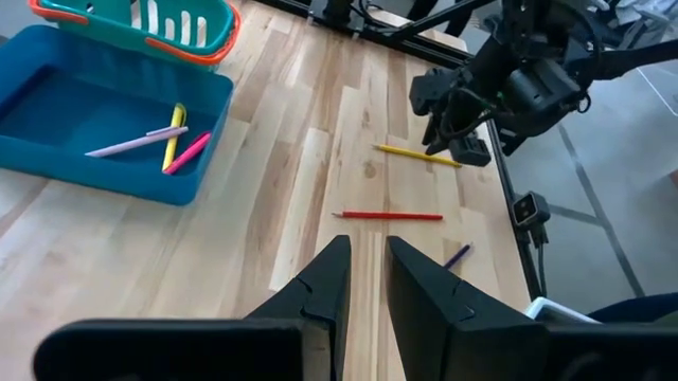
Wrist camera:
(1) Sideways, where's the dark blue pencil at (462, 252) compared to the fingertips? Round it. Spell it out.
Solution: Right: six inches
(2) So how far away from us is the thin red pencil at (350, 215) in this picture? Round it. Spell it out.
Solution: Nineteen inches
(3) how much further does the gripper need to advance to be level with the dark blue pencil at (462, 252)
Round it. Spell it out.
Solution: Thirteen inches
